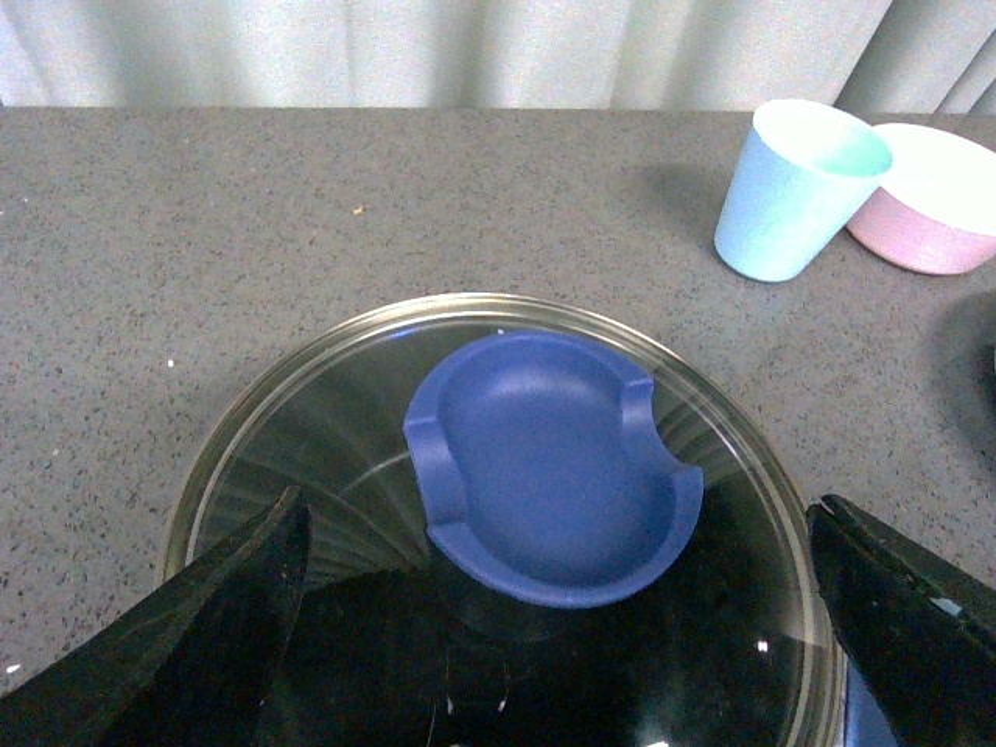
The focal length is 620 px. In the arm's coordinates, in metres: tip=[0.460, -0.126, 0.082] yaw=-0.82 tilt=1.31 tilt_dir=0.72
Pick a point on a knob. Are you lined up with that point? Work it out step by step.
Knob: pixel (545, 466)
Going straight down, the gripper lands at: (534, 555)
Error right in the picture ≈ 0.003 m
Error up in the picture ≈ 0.021 m
Picture right, in the arm's axes = (cos(yaw), sin(yaw)) = (cos(-0.82), sin(-0.82)) = (0.682, -0.731)
Picture up, in the arm's axes = (-sin(yaw), cos(yaw)) = (0.731, 0.682)
Move = error right · picture right + error up · picture up = 0.003 · (0.682, -0.731) + 0.021 · (0.731, 0.682) = (0.017, 0.012) m
New position = tip + move = (0.460, -0.126) + (0.017, 0.012) = (0.477, -0.114) m
Distance to move = √(0.017² + 0.012²) = 0.021 m
Lined up (within 0.02 m)? 0.021 ≥ 0.02, so no
